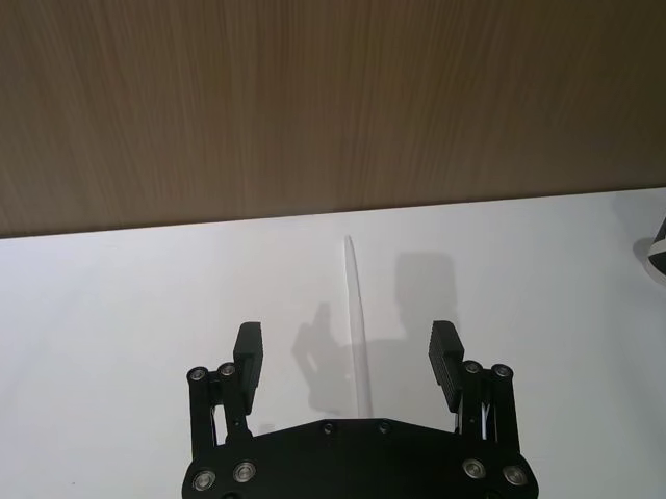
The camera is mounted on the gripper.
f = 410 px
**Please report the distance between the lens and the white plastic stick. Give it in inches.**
11.8

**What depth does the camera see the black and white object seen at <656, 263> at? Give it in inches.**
14.9

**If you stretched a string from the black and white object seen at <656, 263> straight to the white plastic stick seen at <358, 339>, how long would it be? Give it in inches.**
11.7

